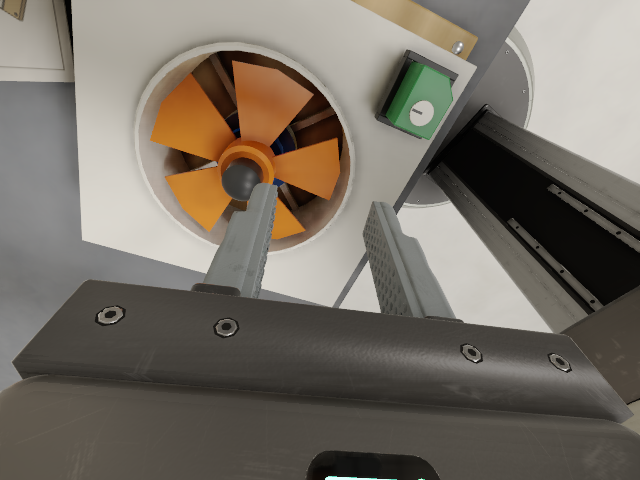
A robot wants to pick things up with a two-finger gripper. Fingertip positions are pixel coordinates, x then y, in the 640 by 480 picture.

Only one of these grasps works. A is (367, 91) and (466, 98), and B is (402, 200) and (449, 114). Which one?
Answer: A

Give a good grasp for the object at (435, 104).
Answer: [[376, 157], [455, 18]]

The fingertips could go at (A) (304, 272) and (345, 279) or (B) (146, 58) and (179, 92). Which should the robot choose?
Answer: B

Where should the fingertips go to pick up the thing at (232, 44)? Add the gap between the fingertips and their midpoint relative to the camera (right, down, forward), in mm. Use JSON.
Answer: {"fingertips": [[122, 98], [165, 121]], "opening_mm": 28, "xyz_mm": [-117, -87, 205]}

